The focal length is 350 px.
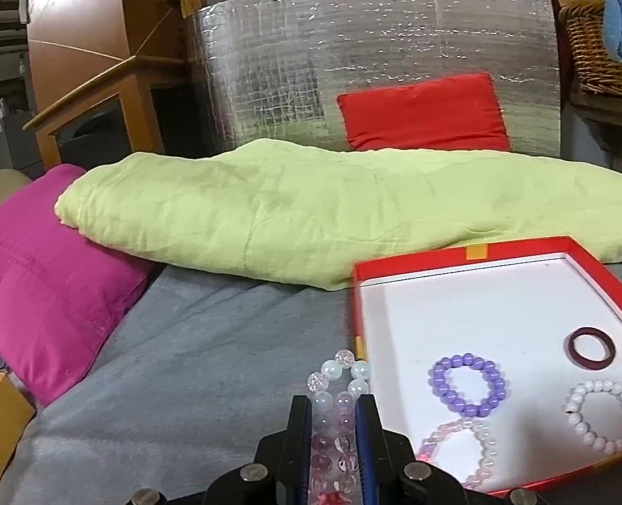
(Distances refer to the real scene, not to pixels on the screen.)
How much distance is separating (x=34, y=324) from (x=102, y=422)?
0.567ft

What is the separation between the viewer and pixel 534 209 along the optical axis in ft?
1.218

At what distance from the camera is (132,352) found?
1.101 ft

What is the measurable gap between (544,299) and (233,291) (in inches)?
13.65

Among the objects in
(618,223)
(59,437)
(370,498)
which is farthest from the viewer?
(618,223)

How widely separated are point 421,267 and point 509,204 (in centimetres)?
14.9

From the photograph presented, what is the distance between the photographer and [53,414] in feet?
0.865

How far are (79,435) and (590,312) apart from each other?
0.500 m

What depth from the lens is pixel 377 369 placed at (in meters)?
0.260

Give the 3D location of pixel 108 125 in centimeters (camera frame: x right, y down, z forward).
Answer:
(-52.7, -35.8, 76.5)

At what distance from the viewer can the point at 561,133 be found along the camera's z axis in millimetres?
802

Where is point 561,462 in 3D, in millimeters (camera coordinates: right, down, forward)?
(155, 121, 143)

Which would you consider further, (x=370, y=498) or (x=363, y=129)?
(x=363, y=129)

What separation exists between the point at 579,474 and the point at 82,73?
112.9 centimetres

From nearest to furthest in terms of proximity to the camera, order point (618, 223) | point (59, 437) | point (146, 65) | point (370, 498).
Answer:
point (370, 498) → point (59, 437) → point (618, 223) → point (146, 65)

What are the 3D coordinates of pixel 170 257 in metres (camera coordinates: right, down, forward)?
(-0.165, 0.001, 0.389)

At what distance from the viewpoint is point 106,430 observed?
0.791 feet

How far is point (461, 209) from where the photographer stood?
37.2cm

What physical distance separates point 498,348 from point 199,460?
0.250m

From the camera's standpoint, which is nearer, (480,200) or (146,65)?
(480,200)

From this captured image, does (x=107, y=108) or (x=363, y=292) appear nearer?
(x=363, y=292)

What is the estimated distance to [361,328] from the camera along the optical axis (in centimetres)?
29.0

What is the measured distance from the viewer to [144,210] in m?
0.374
